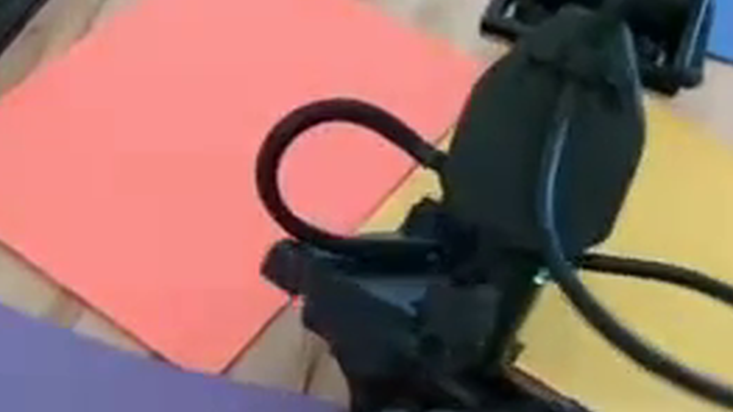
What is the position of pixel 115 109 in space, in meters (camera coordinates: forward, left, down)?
(0.564, 0.156, -0.058)

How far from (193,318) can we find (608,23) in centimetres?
27.0

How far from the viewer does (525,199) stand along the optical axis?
0.306m

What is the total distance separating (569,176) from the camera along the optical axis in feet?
0.993

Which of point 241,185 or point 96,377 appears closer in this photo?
point 96,377

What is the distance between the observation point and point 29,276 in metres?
0.478

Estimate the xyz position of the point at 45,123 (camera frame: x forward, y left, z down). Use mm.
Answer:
(548, 194, -49)

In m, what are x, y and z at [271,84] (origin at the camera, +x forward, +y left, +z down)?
(0.594, 0.062, -0.077)

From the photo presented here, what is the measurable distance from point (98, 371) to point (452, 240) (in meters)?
0.204

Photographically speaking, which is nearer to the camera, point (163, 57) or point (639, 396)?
point (639, 396)

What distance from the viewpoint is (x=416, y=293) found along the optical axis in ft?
1.185

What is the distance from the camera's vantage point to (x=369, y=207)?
536 millimetres

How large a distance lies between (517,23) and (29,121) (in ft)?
1.073

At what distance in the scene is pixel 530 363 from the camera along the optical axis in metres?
0.475

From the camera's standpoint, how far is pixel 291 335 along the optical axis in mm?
473

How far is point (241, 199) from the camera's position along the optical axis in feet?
1.736

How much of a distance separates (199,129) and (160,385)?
0.180 m

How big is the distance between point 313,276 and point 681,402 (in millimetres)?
217

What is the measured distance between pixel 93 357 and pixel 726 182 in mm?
400

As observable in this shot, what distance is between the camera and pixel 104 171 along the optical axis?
53.1 centimetres
